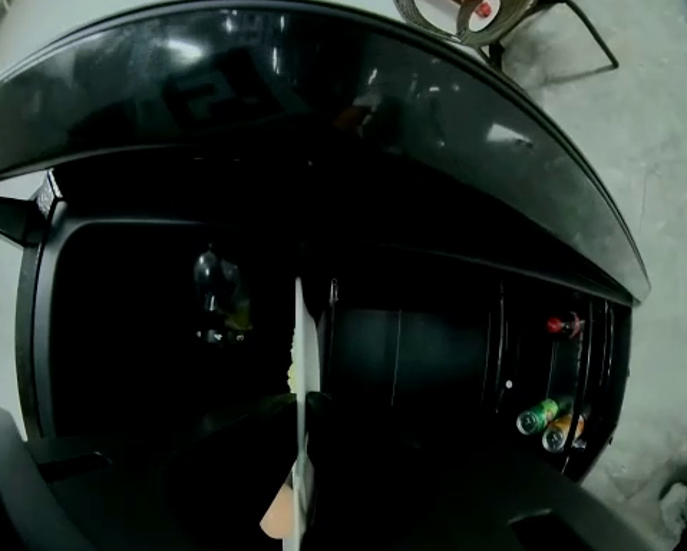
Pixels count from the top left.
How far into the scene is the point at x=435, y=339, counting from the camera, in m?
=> about 0.454 m
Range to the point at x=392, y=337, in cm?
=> about 42.1 cm
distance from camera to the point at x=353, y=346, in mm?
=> about 397 mm
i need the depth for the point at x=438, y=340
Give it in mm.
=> about 456 mm
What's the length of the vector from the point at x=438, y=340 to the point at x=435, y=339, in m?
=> about 0.009 m
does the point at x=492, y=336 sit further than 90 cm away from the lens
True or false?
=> false
